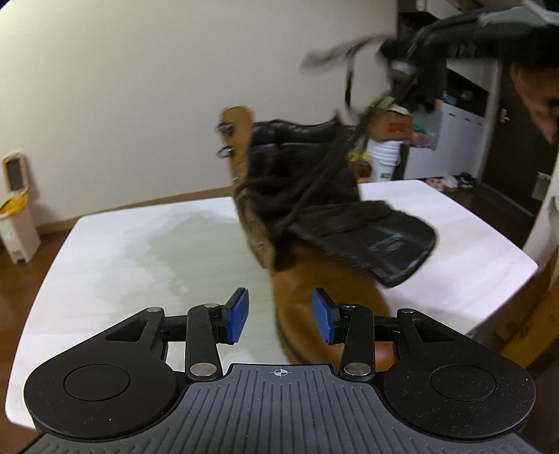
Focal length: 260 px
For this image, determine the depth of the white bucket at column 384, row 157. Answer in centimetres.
198.0cm
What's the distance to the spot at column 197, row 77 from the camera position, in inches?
54.6in
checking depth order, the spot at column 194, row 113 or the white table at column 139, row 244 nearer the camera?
the white table at column 139, row 244
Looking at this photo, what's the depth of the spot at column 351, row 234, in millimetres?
164mm
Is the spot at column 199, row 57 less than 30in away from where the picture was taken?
no
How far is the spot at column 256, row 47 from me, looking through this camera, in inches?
55.4in
